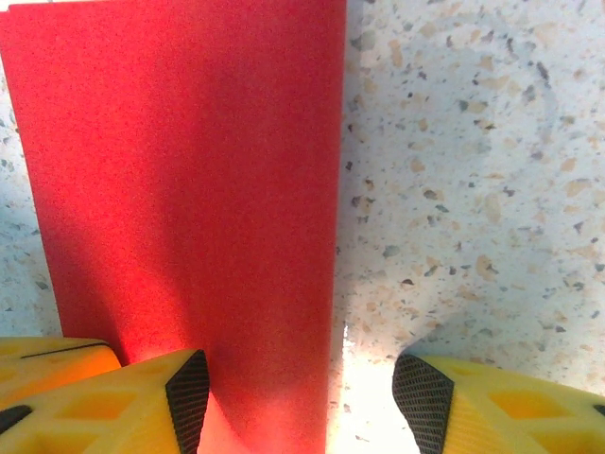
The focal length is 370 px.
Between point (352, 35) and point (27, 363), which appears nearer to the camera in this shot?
point (352, 35)

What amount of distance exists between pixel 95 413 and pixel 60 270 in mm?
56

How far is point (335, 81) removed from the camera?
7.3 centimetres

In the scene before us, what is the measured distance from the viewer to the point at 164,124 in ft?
0.279

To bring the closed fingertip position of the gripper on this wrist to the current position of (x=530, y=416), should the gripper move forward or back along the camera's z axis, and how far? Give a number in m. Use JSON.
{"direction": "back", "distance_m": 0.025}

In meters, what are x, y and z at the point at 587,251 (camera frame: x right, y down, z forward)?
(0.056, 0.004, 0.072)

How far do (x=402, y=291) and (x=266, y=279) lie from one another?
0.032m

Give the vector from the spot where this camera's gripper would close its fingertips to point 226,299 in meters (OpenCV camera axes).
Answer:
(-0.021, -0.017, 0.000)

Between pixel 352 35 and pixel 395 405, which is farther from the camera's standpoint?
pixel 395 405

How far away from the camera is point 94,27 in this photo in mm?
83

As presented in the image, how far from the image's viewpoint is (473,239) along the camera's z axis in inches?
3.03

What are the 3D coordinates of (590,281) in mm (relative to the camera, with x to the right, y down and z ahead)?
(58, 10, 74)

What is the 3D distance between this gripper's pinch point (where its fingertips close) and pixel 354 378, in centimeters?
1.2

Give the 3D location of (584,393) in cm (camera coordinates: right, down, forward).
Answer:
(5.0, 2.9, 6.5)

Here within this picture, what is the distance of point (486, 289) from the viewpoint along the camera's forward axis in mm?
79

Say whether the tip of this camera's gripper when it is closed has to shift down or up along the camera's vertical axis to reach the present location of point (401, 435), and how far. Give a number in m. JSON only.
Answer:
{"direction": "down", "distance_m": 0.019}

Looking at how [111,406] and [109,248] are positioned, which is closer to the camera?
[111,406]

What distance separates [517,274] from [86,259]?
0.110 m

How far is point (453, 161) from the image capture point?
0.074m

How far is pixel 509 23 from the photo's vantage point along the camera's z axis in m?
0.065

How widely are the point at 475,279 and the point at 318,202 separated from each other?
1.48 inches

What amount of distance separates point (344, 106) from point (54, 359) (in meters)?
0.097

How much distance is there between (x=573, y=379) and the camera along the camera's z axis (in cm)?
8.0

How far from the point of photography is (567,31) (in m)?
0.063

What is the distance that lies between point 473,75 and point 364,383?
7.5cm
